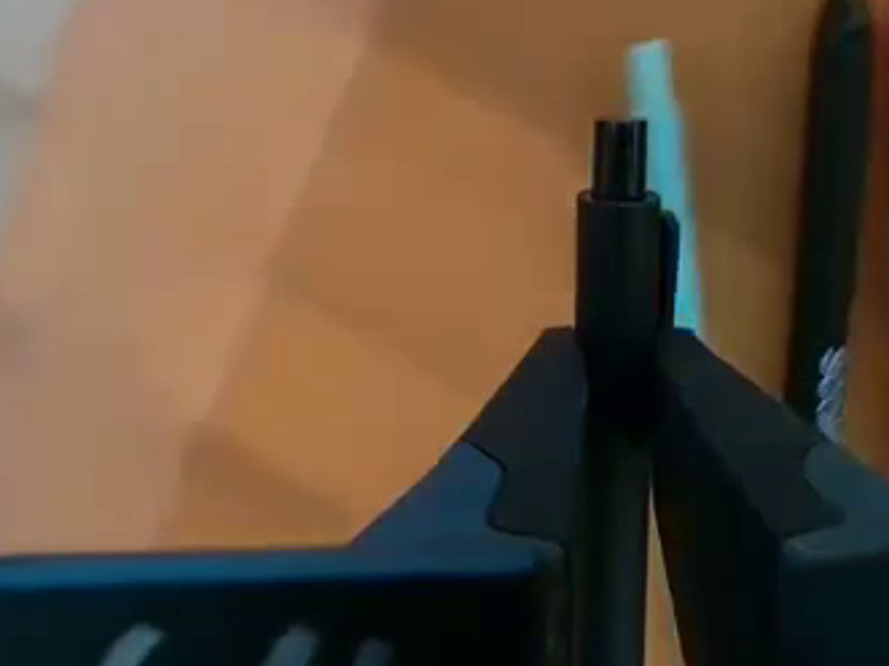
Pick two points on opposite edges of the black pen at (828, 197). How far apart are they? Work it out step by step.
Actual size ≈ 1.0 cm
Edges: (800, 195), (864, 200)
Size in pixels = √((864 - 800)² + (200 - 195)²) = 64 px
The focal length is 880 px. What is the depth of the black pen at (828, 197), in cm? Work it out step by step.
Depth = focal length × actual size / size in pixels = 880 × 1.0 / 64 = 13.8 cm
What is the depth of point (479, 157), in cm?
16.0
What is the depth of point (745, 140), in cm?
15.1
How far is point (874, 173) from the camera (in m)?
0.147
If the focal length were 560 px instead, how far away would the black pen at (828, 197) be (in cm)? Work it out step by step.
Depth = focal length × actual size / size in pixels = 560 × 1.0 / 64 = 8.8 cm
